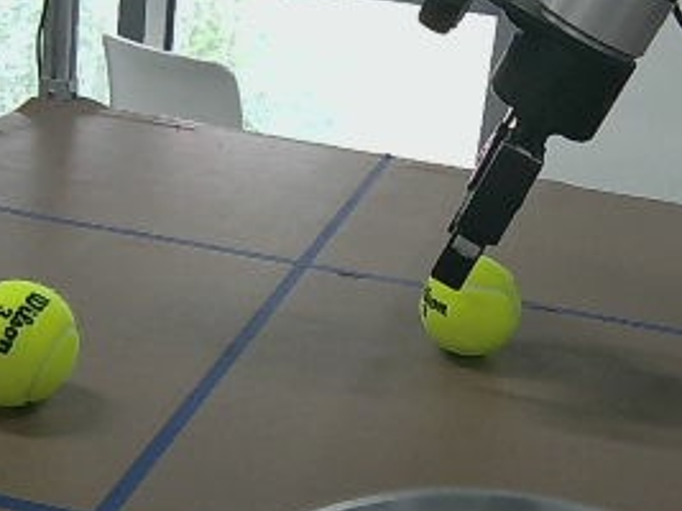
Out of the spot at pixel column 353, row 185 and the spot at pixel column 297, row 323, closest to the camera is the spot at pixel column 297, row 323.
